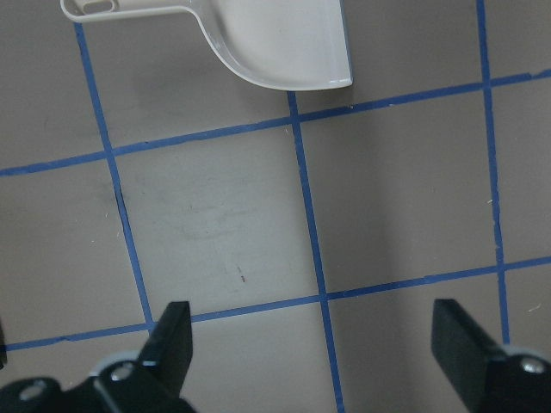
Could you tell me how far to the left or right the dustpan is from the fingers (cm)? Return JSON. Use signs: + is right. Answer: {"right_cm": -1.5}
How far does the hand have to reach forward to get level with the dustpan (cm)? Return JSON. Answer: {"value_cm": 35.9}
